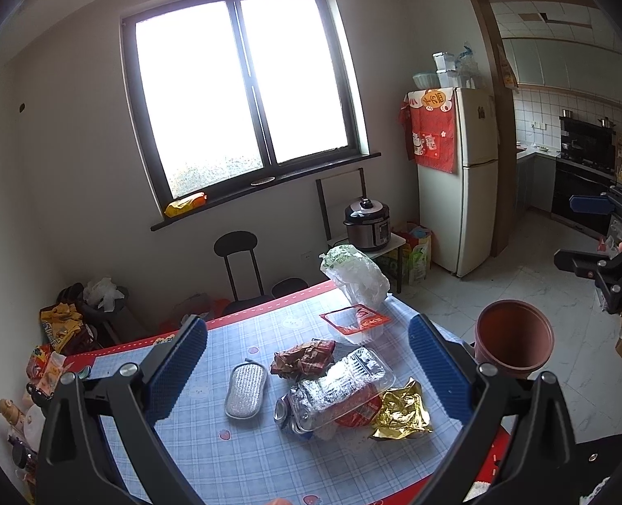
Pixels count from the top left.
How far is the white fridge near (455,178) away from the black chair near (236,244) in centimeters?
142
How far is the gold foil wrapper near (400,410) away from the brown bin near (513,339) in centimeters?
51
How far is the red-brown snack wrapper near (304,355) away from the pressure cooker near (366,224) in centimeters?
107
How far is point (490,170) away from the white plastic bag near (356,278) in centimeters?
153
